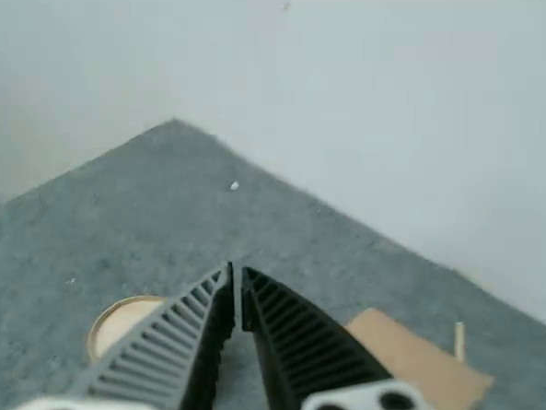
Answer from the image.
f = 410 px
Query: How far does point (x=26, y=224) lie from the point of view of this shot?
Result: 13.8 inches
Query: Farther one, point (x=82, y=152) or point (x=527, y=349)?
Result: point (x=82, y=152)
Query: For this image, determine the depth of point (x=321, y=398).
Result: 2.9 inches
